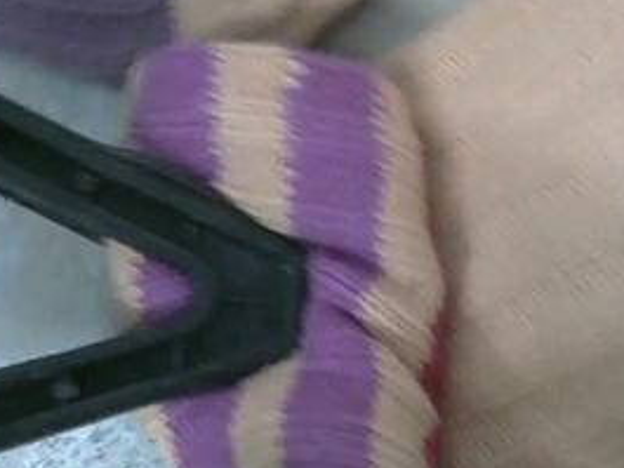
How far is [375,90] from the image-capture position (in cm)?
12.3

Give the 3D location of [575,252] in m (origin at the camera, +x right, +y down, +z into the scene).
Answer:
(0.033, 0.002, 0.115)

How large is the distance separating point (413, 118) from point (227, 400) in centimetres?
4.9

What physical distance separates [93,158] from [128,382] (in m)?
0.03

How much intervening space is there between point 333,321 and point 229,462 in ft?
0.07

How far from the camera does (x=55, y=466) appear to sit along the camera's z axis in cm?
17.1

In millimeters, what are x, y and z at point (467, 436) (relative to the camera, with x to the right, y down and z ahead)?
(20, 27, 120)

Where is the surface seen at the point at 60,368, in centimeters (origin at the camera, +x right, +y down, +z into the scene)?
(-3.0, 1.6, 10.9)

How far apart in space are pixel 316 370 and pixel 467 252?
1.06 inches

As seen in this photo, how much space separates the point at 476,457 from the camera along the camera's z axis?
11.9cm

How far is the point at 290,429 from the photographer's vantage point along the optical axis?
10.9cm

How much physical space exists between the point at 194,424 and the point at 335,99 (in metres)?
0.05

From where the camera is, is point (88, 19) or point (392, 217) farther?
point (88, 19)

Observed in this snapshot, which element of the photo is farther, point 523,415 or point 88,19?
point 88,19

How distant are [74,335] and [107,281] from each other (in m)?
0.01

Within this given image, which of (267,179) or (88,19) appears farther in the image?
(88,19)

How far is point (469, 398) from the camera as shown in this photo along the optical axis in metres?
0.12

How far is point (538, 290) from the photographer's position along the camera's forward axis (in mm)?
117

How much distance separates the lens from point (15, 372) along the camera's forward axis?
0.11 meters

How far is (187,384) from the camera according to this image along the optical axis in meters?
0.11

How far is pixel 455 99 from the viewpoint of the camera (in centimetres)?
13.1
